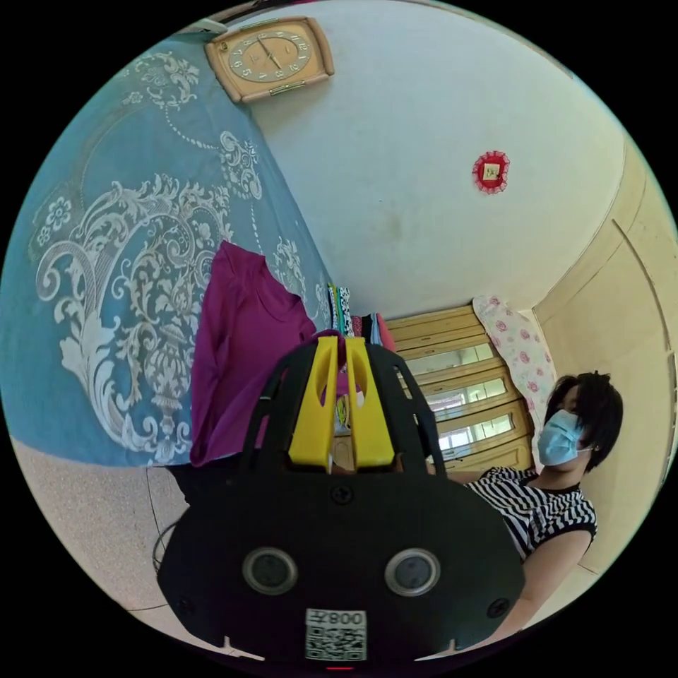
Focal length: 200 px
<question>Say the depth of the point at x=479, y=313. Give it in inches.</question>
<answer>77.0</answer>
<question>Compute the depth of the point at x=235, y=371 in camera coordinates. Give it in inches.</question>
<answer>13.5</answer>
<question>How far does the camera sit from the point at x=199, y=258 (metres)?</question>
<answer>0.292</answer>
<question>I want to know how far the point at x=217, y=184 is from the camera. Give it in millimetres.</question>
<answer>326</answer>
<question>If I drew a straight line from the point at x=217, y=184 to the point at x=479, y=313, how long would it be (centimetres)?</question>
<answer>249.7</answer>
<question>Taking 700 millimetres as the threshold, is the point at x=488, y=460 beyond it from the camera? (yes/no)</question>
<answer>yes</answer>
